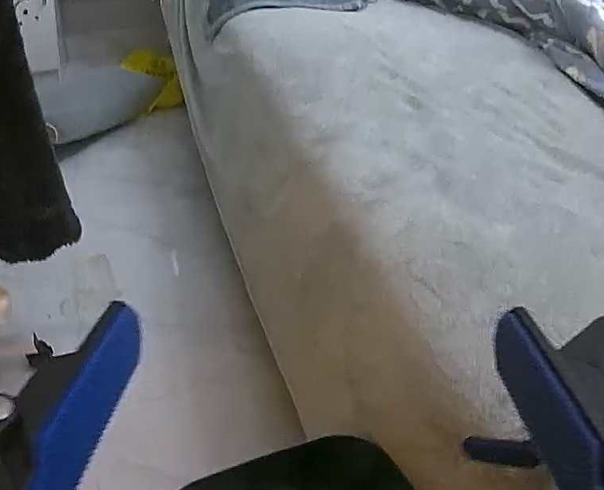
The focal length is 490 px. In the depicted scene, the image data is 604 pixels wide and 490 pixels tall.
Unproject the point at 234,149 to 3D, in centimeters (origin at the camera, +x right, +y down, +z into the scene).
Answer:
(-11.6, -16.2, 82.5)

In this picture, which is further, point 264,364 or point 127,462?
point 264,364

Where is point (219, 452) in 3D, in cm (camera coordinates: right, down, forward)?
(-12.2, 31.2, 68.2)

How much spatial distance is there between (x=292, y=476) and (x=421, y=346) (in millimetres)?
198

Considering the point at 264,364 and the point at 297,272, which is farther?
the point at 264,364

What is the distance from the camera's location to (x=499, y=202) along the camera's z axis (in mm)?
464

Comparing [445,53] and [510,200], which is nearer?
[510,200]

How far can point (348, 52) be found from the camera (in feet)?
2.442

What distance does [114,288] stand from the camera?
0.895 m

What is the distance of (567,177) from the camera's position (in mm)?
515

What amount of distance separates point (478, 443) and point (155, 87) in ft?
4.566

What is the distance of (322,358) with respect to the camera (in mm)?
521

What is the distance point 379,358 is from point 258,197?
360 millimetres

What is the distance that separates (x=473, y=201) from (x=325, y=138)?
0.197 meters

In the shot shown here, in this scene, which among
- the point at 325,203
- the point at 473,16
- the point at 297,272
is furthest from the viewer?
the point at 473,16

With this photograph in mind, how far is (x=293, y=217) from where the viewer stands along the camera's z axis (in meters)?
0.595

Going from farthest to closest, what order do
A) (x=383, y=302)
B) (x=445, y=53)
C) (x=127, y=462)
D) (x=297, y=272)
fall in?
(x=445, y=53)
(x=127, y=462)
(x=297, y=272)
(x=383, y=302)

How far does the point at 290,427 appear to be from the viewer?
0.727m

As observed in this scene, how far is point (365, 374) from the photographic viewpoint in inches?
17.34

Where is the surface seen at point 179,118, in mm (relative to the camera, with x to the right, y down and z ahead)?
(-368, -370, 1398)

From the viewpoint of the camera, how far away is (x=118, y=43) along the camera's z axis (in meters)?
1.660

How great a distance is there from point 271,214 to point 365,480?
1.207 feet

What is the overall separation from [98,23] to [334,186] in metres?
1.536
